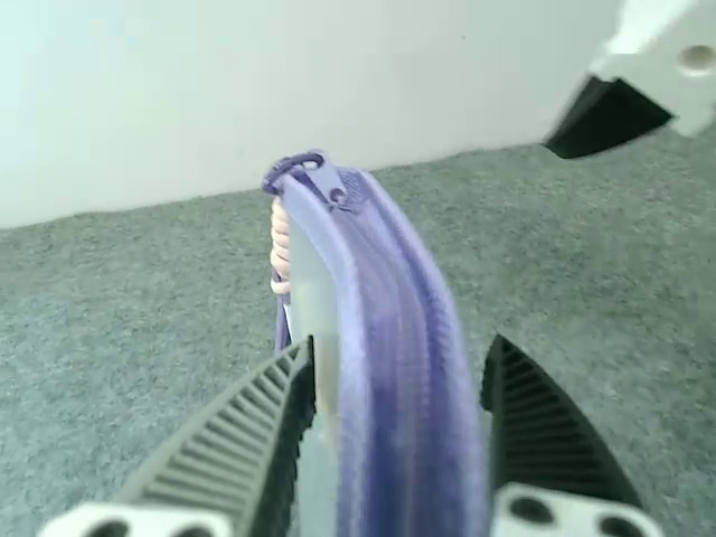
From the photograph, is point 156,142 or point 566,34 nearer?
point 156,142

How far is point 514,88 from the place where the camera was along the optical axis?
0.561 m

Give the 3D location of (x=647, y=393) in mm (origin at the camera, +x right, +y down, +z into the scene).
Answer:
(194, 83, 338)

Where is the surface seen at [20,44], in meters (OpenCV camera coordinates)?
(-0.260, -0.174, 0.390)

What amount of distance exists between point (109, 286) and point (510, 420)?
39.2 cm

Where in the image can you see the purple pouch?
(368,257)

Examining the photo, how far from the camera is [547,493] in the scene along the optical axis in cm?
7.8

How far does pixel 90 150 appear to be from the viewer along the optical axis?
45.6 centimetres

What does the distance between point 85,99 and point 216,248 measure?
0.165 metres

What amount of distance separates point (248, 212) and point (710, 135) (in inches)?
22.51

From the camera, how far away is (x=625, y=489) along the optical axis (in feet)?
0.262

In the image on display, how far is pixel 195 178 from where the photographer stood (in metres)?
0.504

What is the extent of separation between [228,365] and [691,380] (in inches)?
12.55

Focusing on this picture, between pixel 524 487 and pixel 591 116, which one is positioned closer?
pixel 524 487

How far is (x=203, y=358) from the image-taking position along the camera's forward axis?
35.8 centimetres

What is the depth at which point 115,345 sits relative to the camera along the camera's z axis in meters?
0.367

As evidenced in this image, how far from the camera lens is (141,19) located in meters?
0.406

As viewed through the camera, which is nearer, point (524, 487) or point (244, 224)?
point (524, 487)
